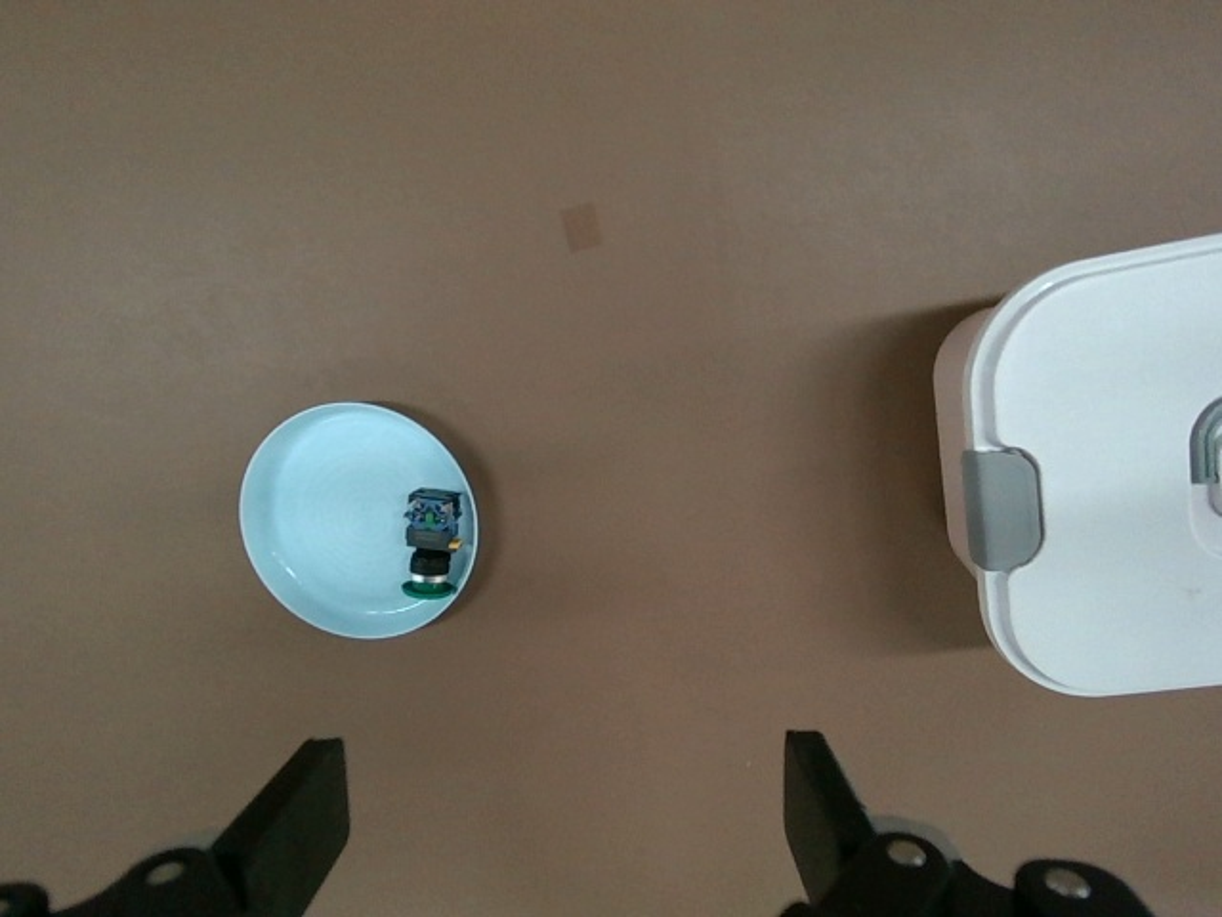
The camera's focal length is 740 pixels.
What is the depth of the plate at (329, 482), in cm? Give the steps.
Physical size ≈ 18.1 cm
Opposite edges: (241, 520), (476, 520)
Size in the image = 476 − 241 = 235 px
Distance from the camera = focal length × physical size ÷ size in the image = 740 × 18.1 ÷ 235 = 57.0 cm
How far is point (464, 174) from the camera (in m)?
0.52
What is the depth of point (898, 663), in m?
0.57
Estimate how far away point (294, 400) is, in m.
0.56
